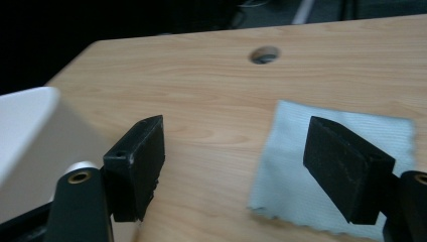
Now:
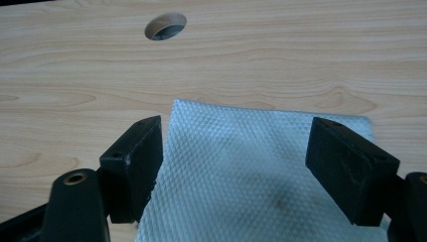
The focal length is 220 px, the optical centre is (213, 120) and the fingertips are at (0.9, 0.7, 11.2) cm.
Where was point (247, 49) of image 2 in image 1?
[326, 74]
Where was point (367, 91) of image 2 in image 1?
[416, 105]
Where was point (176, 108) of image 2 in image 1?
[281, 104]
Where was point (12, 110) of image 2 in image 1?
[165, 101]
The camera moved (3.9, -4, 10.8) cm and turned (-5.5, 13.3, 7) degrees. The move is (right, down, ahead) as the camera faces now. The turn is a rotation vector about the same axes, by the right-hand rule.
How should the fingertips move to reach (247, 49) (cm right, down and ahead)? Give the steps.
Match in image 1: (326, 74)
Lens distortion: small, but there's too little parallax to triangulate reliably
Depth by eye ≈ 20.0 cm
Right of the camera = (x - centre x) * depth / focal length = (247 - 213) * 20.0 / 220 = 3.1 cm
Down from the camera = (y - centre y) * depth / focal length = (49 - 120) * 20.0 / 220 = -6.5 cm
Offset = (right, down, depth) - fingertips = (3.1, -6.5, 20.0) - (0.9, 0.7, 11.2) = (2.2, -7.2, 8.8) cm
Between the fingers? no
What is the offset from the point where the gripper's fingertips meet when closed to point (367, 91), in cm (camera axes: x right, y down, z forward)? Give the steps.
Match in image 1: (416, 105)
Lens distortion: small
With the camera's turn undone = (416, 105) rotated by (5.5, -13.3, -7) degrees = (335, 69)
Shift in x = 335 - 367 = -32 px
Pixels from centre = 335 - 213 = 122 px
Depth = (focal length * move right - pixels from centre * move ahead) / shift = (220 * 3.9 - 122 * 10.8) / (-32) = (858 - 1317.6) / (-32) = -459.6 / (-32) = 14.4 cm
Right of the camera ≈ 10.2 cm
Down from the camera ≈ -2.0 cm
Offset = (right, down, depth) - fingertips = (10.2, -2.0, 14.4) - (0.9, 0.7, 11.2) = (9.3, -2.7, 3.2) cm
Between the fingers? no
